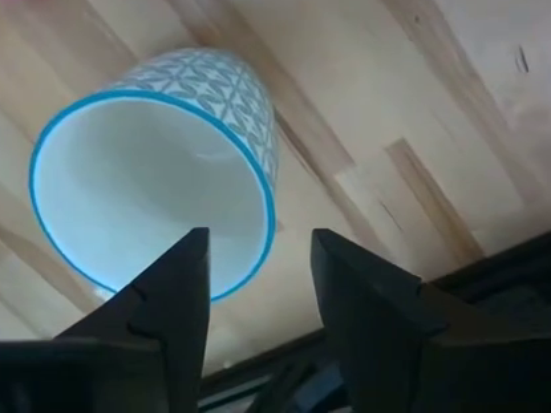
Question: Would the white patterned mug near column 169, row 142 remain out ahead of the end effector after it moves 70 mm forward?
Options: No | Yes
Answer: Yes

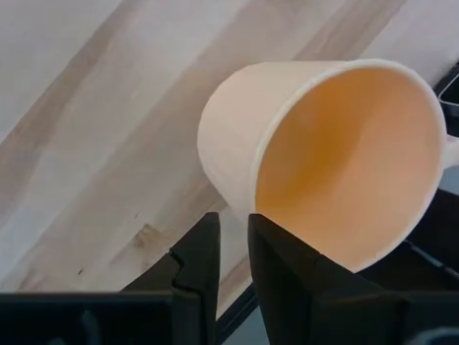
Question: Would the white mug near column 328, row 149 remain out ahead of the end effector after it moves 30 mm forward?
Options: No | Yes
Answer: Yes

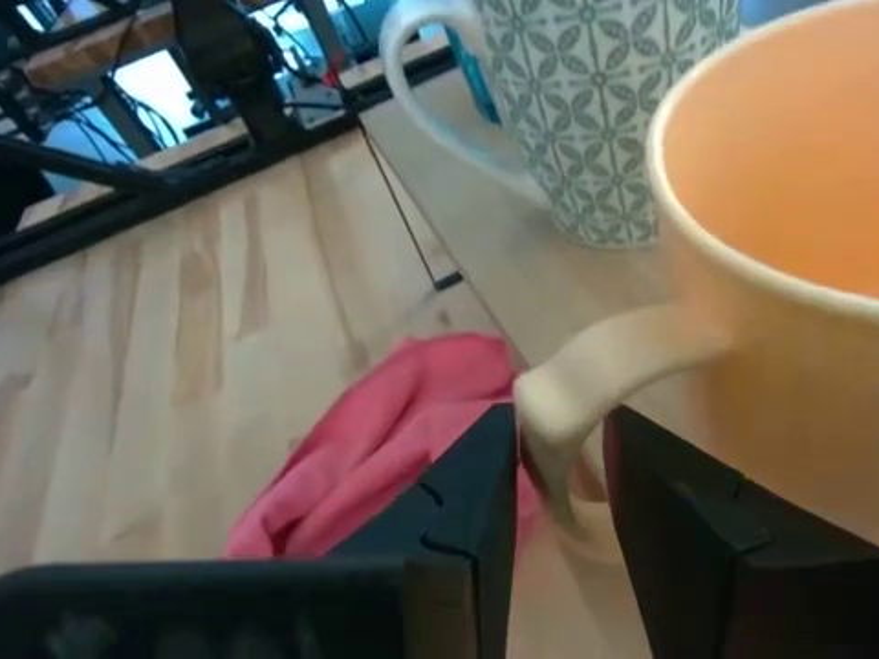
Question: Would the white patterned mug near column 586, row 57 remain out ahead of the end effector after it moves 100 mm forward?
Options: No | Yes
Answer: No

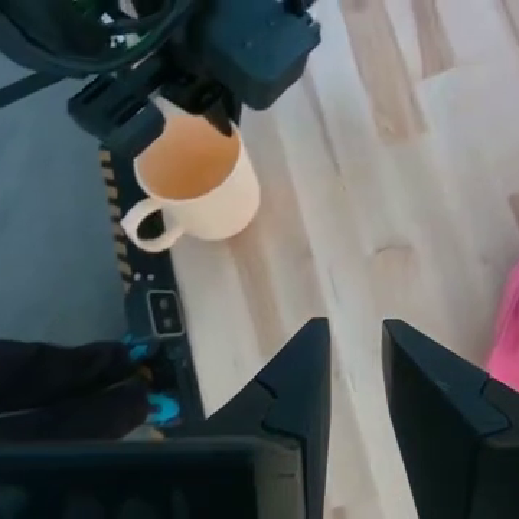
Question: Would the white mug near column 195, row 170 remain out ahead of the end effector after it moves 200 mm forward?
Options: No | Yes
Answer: Yes

